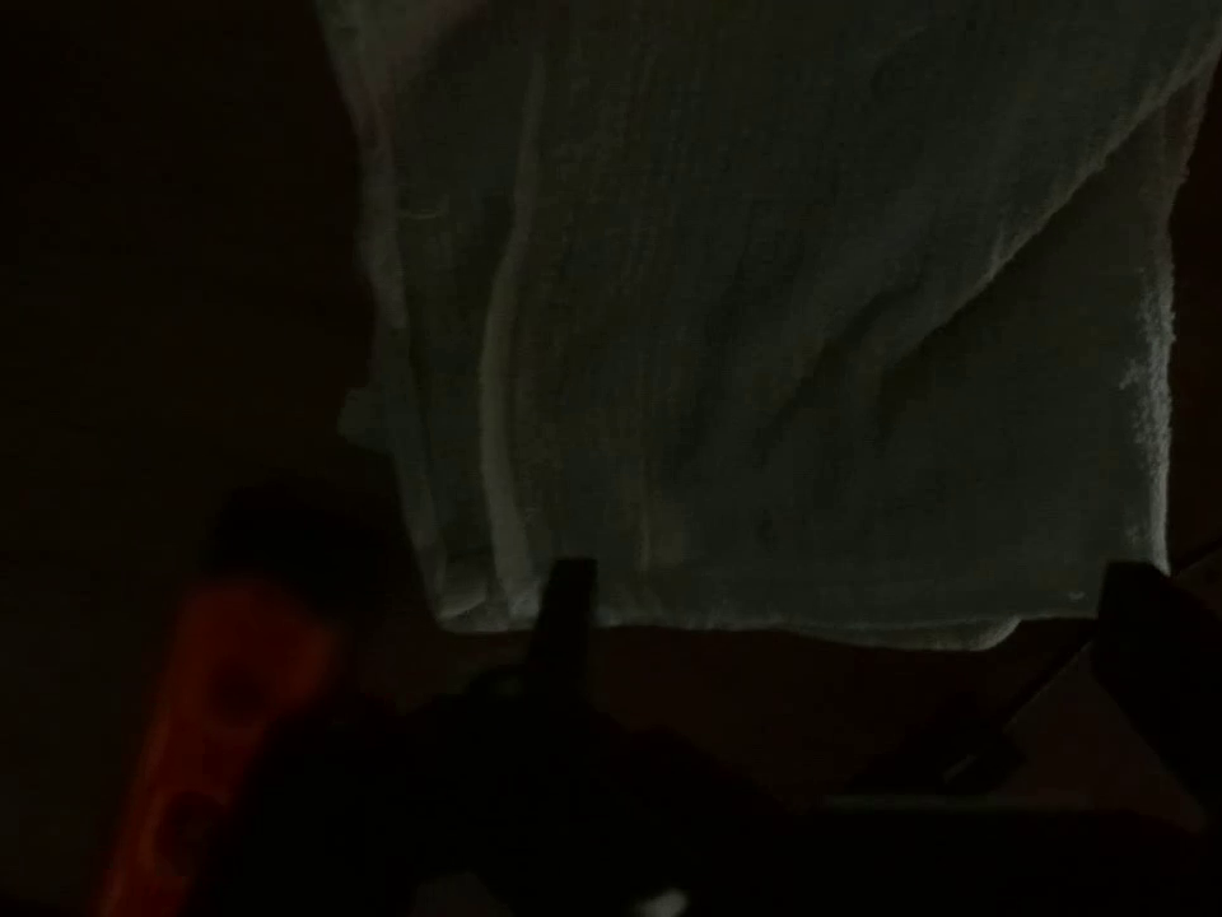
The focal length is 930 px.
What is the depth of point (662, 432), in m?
0.24
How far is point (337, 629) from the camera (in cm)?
27.1
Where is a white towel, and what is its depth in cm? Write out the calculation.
Pixel: (797, 343)
Endpoints: (376, 325), (1171, 325)
Span in pixels = 1171 − 376 = 795 px
Real span ≈ 20.4 cm
Depth = focal length × real span ÷ span in pixels = 930 × 20.4 ÷ 795 = 23.9 cm
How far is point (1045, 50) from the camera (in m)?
0.21
